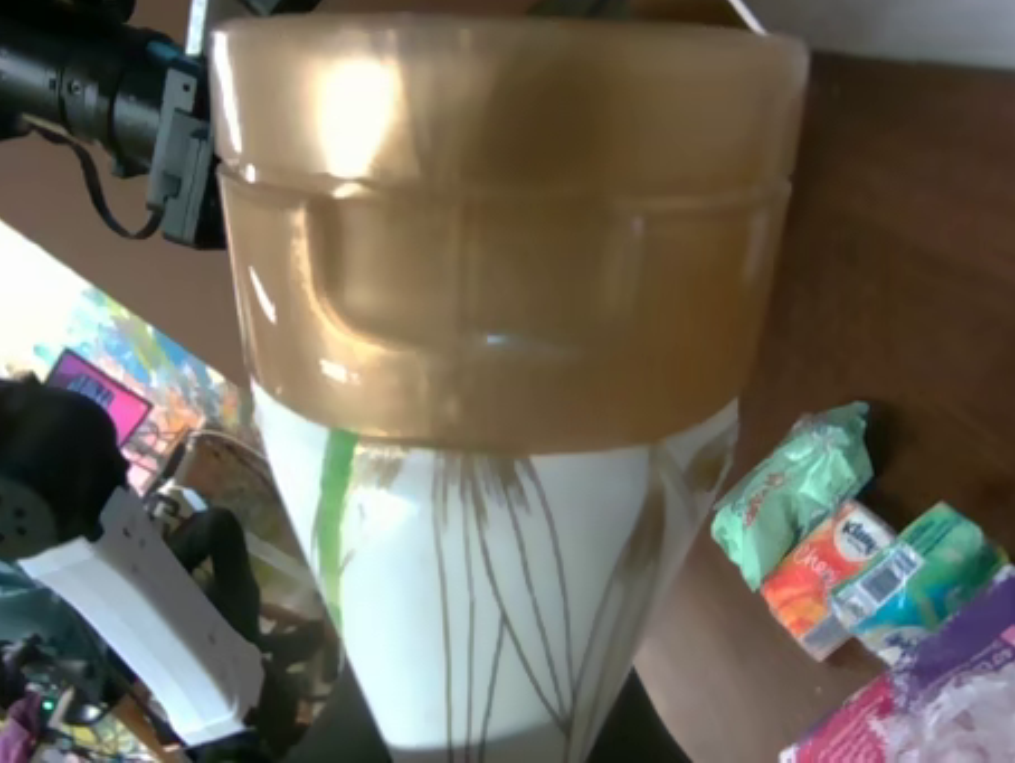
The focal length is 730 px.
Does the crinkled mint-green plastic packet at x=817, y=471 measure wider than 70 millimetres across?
no
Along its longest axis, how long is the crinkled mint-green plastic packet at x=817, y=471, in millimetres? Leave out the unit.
112
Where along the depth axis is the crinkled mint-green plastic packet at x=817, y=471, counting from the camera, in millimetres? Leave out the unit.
418
